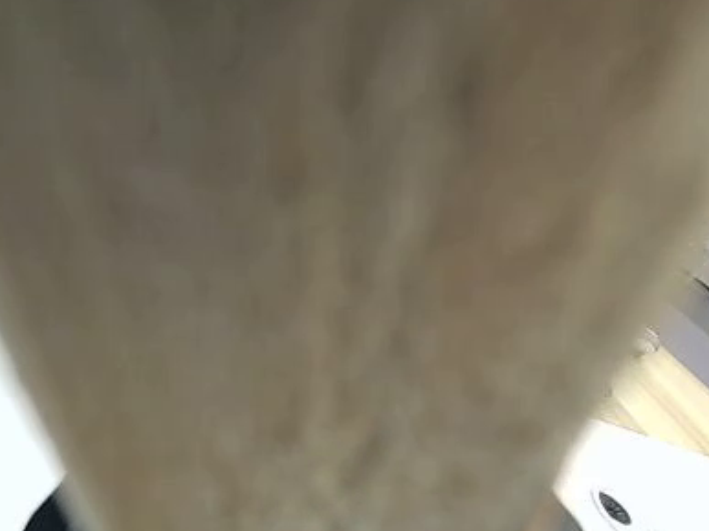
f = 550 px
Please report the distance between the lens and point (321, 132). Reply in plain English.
Roughly 4 centimetres from the viewpoint.
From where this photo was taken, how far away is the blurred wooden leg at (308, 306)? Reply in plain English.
4 centimetres.
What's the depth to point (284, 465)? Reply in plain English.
5 centimetres.
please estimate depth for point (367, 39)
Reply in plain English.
I'd estimate 4 centimetres.
